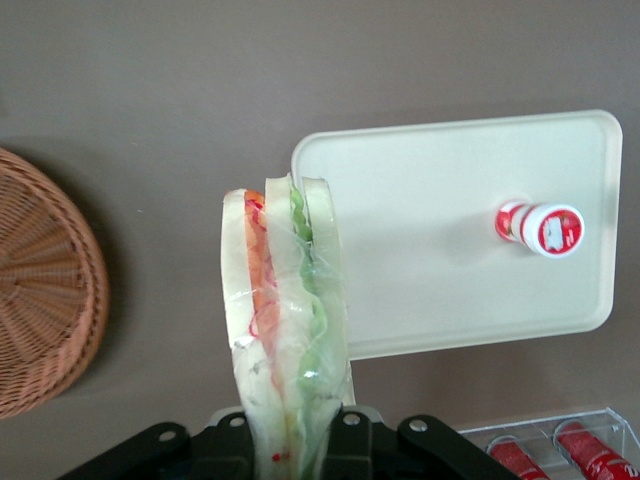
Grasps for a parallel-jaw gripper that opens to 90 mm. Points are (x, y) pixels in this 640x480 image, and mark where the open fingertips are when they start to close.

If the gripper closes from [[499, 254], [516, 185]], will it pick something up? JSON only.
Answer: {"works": false, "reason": "slips"}

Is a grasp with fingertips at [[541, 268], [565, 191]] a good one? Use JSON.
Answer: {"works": true}

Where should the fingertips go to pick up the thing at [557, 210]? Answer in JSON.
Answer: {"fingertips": [[528, 260], [549, 192]]}

